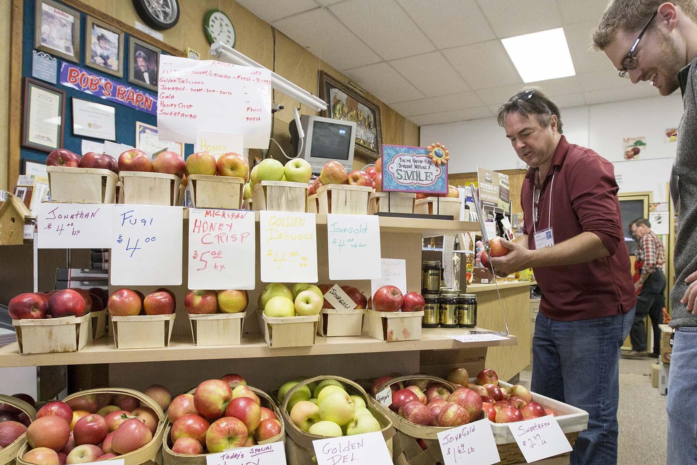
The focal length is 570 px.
| deeper object, the spot at 593,238 vs the woven basket of apples at 95,443 | The spot at 593,238. |
| measured depth of the man's eyeglasses at 630,55 | 1.26 m. |
| sensor-to-spot at 214,295 distance | 1.25 m. |
